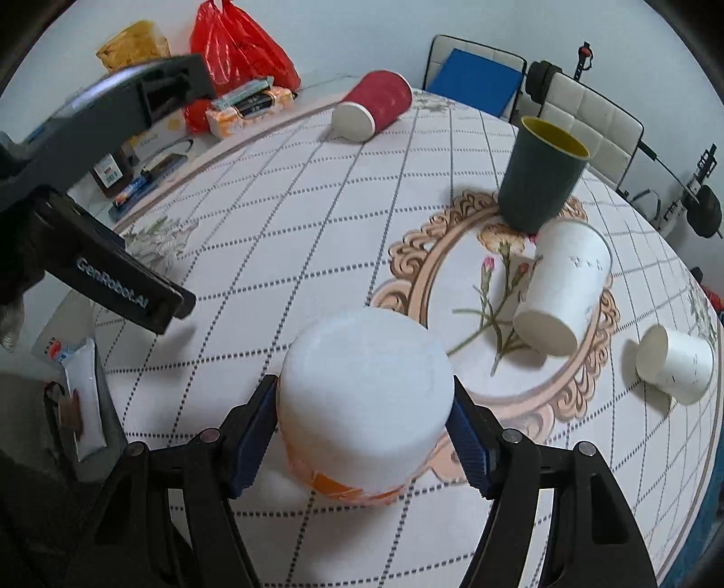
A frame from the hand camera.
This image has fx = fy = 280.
Q: Which object has the greater depth, the round table @ [280, 189] or pixel [245, 533]?
A: the round table @ [280, 189]
Q: How far from the camera would you say pixel [382, 130] is, in cm?
A: 34.7 cm
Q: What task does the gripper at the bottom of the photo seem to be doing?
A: Picking up or moving a cup
Q: I'm trying to tell which is farther from the camera, pixel [486, 92] or pixel [334, 519].
A: pixel [486, 92]
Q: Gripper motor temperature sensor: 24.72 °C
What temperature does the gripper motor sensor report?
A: The gripper motor sensor reports 24.72 °C.
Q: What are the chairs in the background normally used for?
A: Sitting on
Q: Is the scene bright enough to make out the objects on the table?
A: Yes, the scene is well lit and the objects on the table are easy to see.
